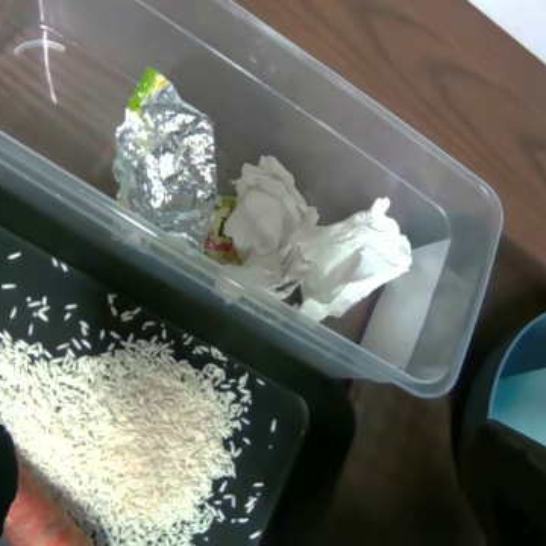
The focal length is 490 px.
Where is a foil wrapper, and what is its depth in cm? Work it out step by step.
Pixel: (166, 131)
Edges: (117, 129), (216, 178)
Size in pixels = √((216 - 117)² + (178 - 129)²) = 110 px
Physical size ≈ 6.4 cm
Depth = focal length × physical size / size in pixels = 490 × 6.4 / 110 = 28.5 cm
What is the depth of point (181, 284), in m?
0.268
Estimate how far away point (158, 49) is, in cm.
29.4
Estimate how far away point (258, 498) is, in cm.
29.3
